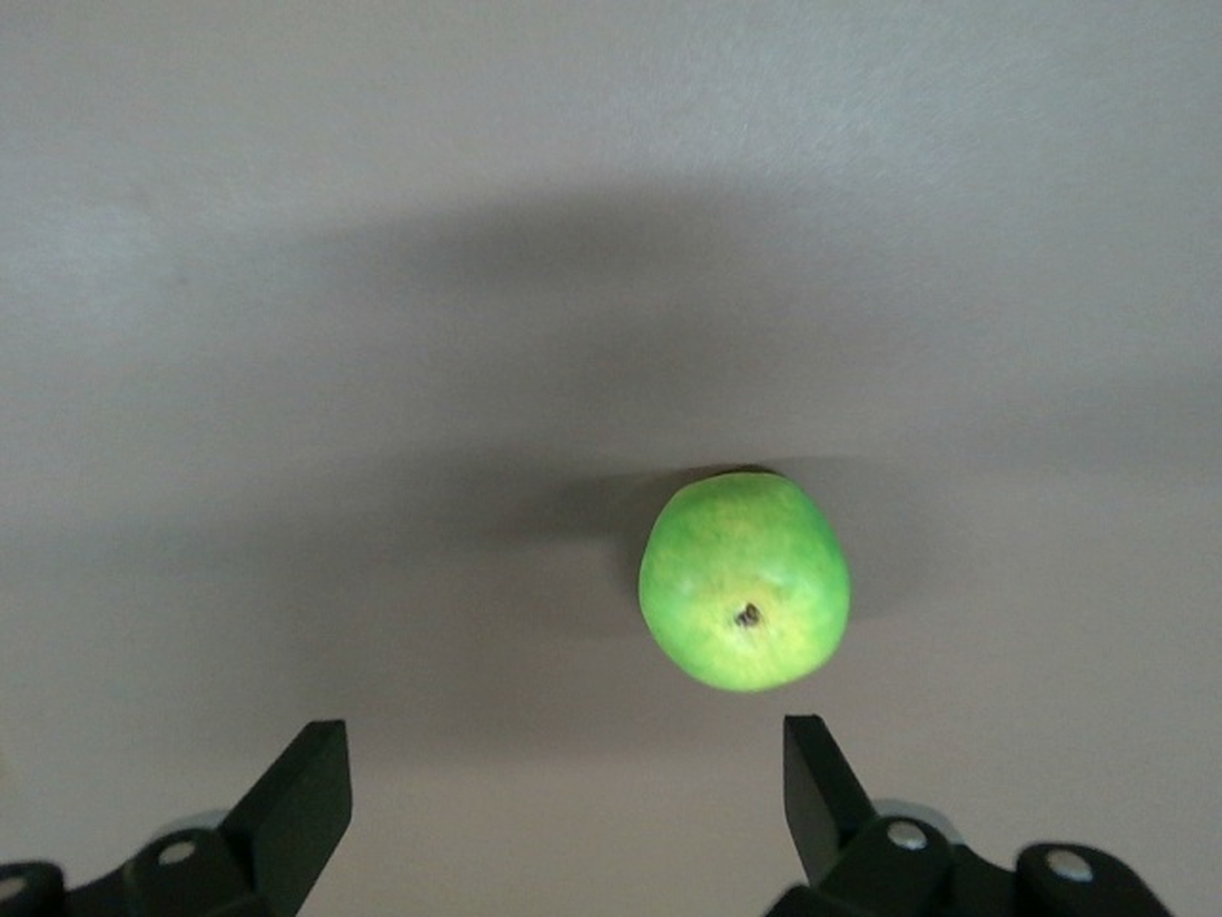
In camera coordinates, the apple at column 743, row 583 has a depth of 0.252 m.
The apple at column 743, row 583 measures 0.076 m across.
